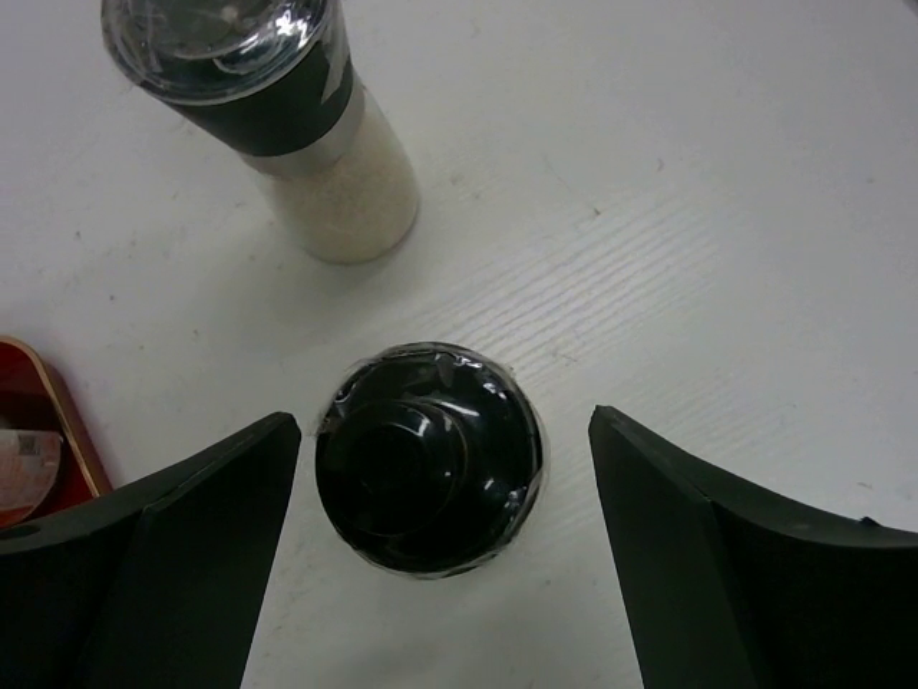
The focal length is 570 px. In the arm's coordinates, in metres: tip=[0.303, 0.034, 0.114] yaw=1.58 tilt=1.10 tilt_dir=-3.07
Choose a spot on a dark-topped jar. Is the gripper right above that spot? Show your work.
Dark-topped jar: pixel (428, 467)
Where the gripper would land: (442, 422)
Error right in the picture ≈ 0.003 m
Error up in the picture ≈ -0.012 m
Picture right, in the arm's axes = (cos(yaw), sin(yaw)) = (cos(1.58), sin(1.58)) = (-0.009, 1.000)
Picture up, in the arm's axes = (-sin(yaw), cos(yaw)) = (-1.000, -0.009)
Move = error right × picture right + error up × picture up = 0.003 × (-0.009, 1.000) + (-0.012) × (-1.000, -0.009) = (0.012, 0.003) m
Target = tip + move = (0.303, 0.034) + (0.012, 0.003) = (0.315, 0.037) m
Length of the move = √(0.012² + 0.003²) = 0.012 m
Lined up (within 0.02 m)? 0.012 < 0.02, so yes
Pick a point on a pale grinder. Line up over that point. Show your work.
Pale grinder: pixel (287, 129)
Where the gripper would land: (442, 422)
Error right in the picture ≈ -0.042 m
Error up in the picture ≈ 0.082 m
Picture right, in the arm's axes = (cos(yaw), sin(yaw)) = (cos(1.58), sin(1.58)) = (-0.009, 1.000)
Picture up, in the arm's axes = (-sin(yaw), cos(yaw)) = (-1.000, -0.009)
Move = error right × picture right + error up × picture up = -0.042 × (-0.009, 1.000) + 0.082 × (-1.000, -0.009) = (-0.082, -0.043) m
Target = tip + move = (0.303, 0.034) + (-0.082, -0.043) = (0.221, -0.009) m
Length of the move = √((-0.082)² + (-0.043)²) = 0.093 m
Lined up before moving (within 0.02 m)? 0.093 ≥ 0.02, so no
